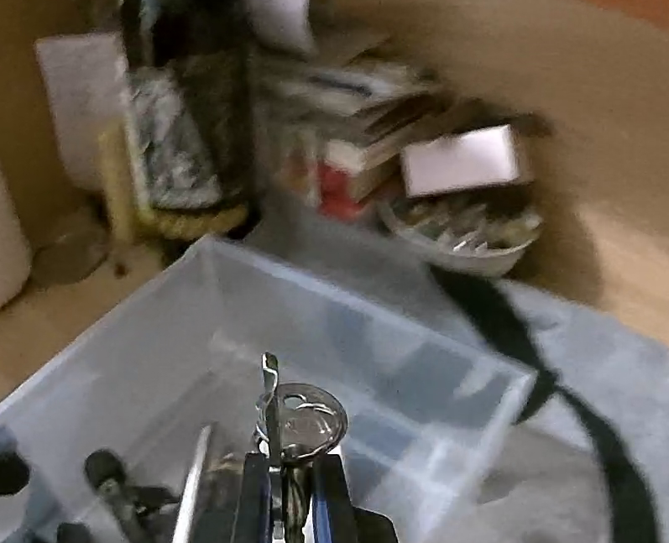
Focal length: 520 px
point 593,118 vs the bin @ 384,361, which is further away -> point 593,118
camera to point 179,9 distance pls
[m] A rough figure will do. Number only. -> 0.24
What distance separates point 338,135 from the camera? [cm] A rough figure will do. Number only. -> 32
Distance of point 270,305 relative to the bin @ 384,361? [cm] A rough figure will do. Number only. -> 6
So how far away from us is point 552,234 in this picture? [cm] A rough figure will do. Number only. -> 37
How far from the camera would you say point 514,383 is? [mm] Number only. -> 180
